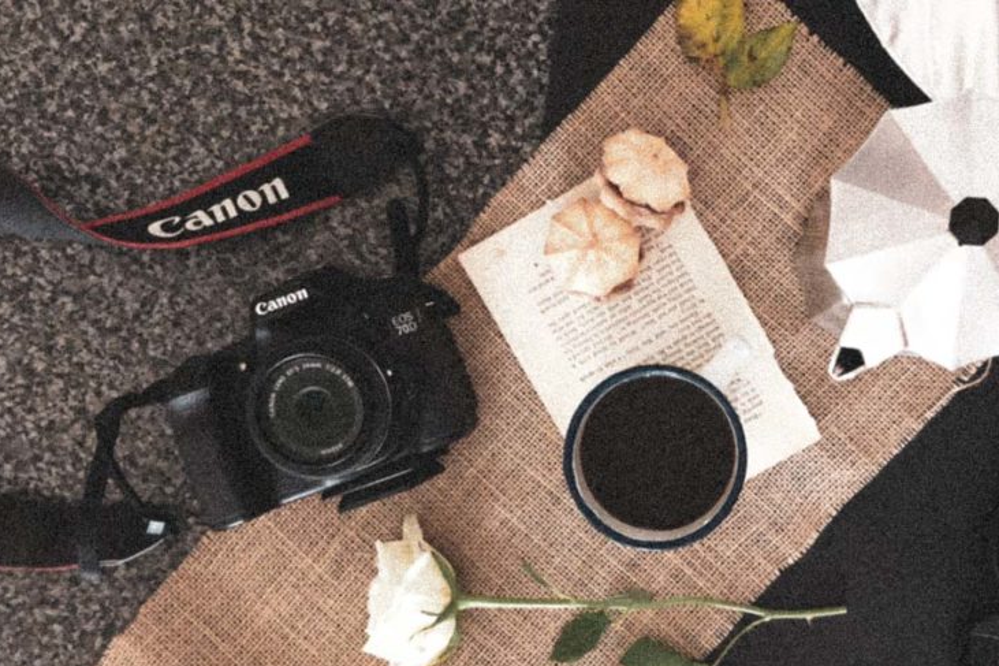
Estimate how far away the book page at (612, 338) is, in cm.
57.1
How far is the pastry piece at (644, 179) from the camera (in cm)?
54.5
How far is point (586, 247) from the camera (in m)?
0.541
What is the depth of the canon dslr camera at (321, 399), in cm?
52.8
